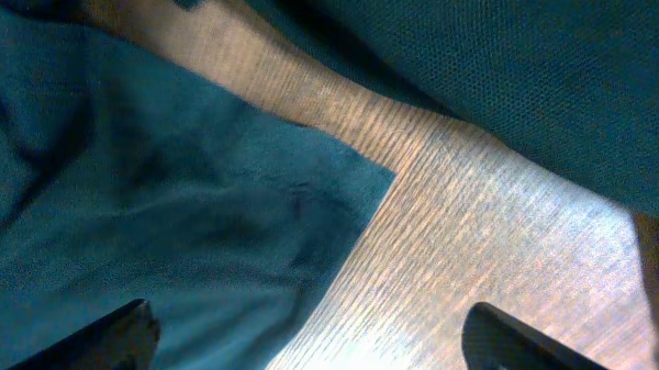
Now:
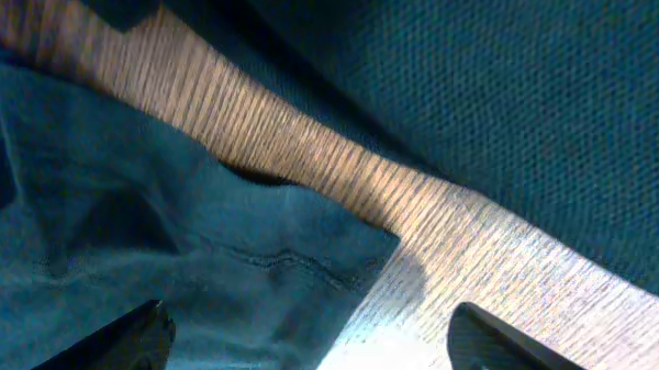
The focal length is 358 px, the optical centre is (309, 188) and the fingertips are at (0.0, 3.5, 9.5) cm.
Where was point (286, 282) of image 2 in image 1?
[304, 212]
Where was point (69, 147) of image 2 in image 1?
[141, 98]
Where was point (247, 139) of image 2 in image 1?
[278, 95]
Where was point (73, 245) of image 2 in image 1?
[139, 181]
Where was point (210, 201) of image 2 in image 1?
[250, 137]
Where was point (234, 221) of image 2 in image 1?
[268, 153]
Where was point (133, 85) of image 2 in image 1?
[191, 53]
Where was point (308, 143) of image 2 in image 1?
[324, 97]
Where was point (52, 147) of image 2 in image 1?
[126, 98]
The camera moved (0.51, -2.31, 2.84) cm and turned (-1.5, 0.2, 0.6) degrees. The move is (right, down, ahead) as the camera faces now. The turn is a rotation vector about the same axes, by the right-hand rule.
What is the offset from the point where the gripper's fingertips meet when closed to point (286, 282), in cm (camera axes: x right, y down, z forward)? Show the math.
Same point in image 1: (304, 212)
Lens distortion: small
With the camera's turn undone = (304, 212) rotated by (1.5, -0.2, -0.6) degrees = (303, 203)
Shift in y = 203 - 282 = -79 px
Pixels from centre = 203 - 188 = 15 px
Depth = (focal length * move down - pixels from centre * move ahead) / shift = (358 * (-2.31) - 15 * 2.84) / (-79) = (-826.98 - 42.6) / (-79) = -869.58 / (-79) = 11.0 cm
Right of the camera = (x - centre x) * depth / focal length = (286 - 309) * 11.0 / 358 = -0.7 cm
Down from the camera = (y - centre y) * depth / focal length = (282 - 188) * 11.0 / 358 = 2.9 cm
Offset = (right, down, depth) - fingertips = (-0.7, 2.9, 11.0) - (0.0, 3.5, 9.5) = (-0.7, -0.6, 1.5) cm
Between the fingers? no
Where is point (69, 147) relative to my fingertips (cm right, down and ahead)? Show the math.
Same point in image 1: (141, 98)
Lens distortion: small
With the camera's turn undone = (141, 98) rotated by (1.5, -0.2, -0.6) degrees = (137, 90)
Shift in x = 137 - 69 = 68 px
Pixels from centre = 137 - 309 = -172 px
Depth = (focal length * move right - pixels from centre * move ahead) / shift = (358 * 0.51 - (-172) * 2.84) / 68 = (182.58 - (-488.48)) / 68 = 671.06 / 68 = 9.9 cm
Right of the camera = (x - centre x) * depth / focal length = (69 - 309) * 9.9 / 358 = -6.6 cm
Down from the camera = (y - centre y) * depth / focal length = (147 - 188) * 9.9 / 358 = -1.1 cm
Offset = (right, down, depth) - fingertips = (-6.6, -1.1, 9.9) - (0.0, 3.5, 9.5) = (-6.6, -4.6, 0.4) cm
Between the fingers? no
